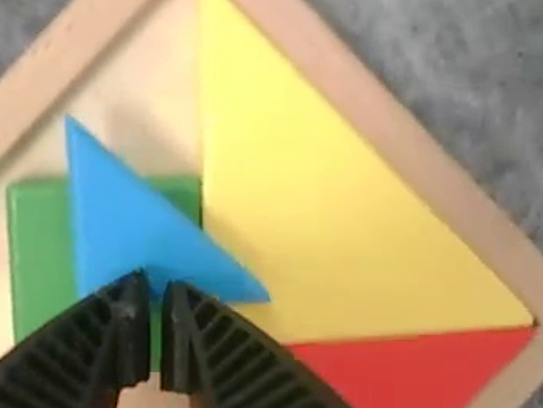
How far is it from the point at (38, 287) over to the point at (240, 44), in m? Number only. 0.060
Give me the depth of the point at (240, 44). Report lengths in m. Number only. 0.132
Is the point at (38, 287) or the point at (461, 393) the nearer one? point at (38, 287)
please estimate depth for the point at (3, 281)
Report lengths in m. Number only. 0.137
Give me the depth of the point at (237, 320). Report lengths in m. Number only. 0.114
